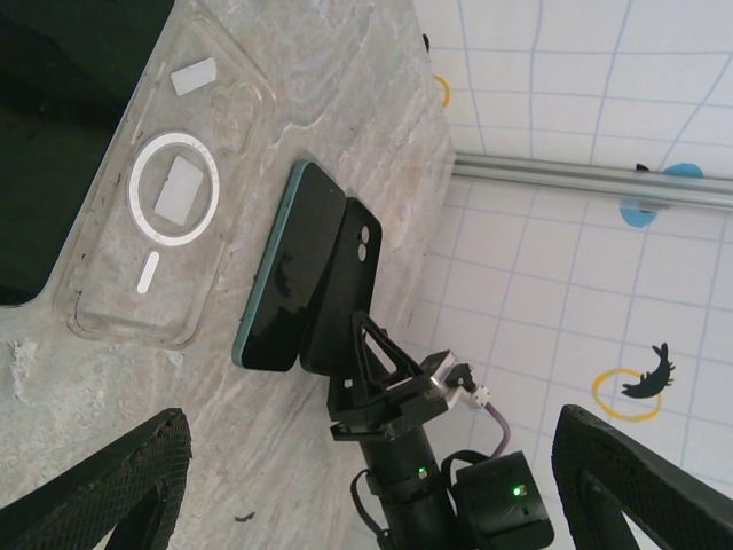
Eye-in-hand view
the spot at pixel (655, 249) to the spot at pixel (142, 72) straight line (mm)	661
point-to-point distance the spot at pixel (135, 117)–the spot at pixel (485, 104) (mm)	496
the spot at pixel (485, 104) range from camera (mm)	587
